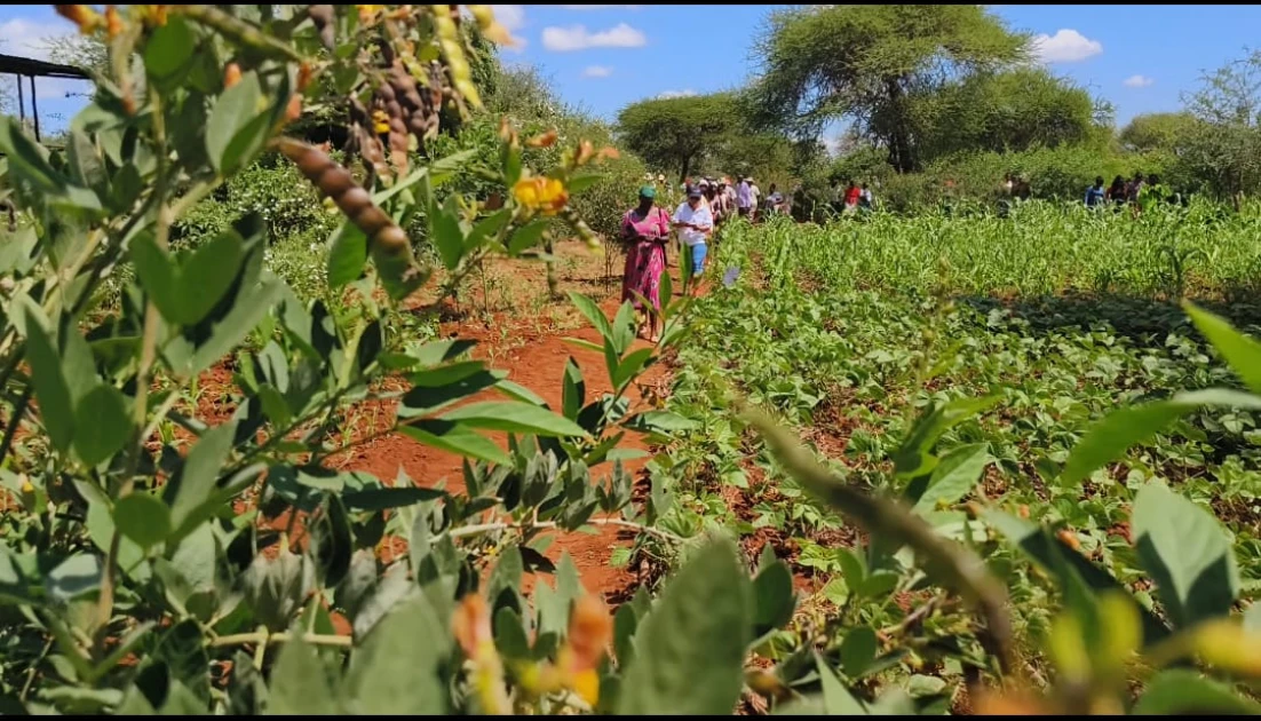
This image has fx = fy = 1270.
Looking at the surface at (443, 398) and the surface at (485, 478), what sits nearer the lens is the surface at (443, 398).
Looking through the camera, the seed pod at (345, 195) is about 484 millimetres away.
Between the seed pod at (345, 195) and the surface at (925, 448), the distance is 262 millimetres.
